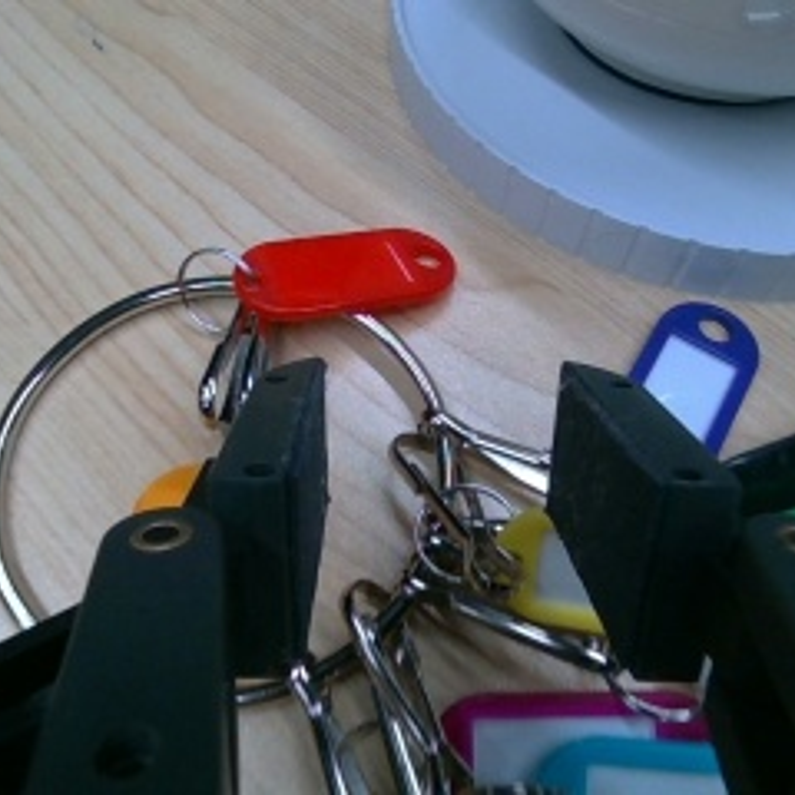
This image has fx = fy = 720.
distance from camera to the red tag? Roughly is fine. approximately 0.15 meters
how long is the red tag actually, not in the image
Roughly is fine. approximately 0.05 meters
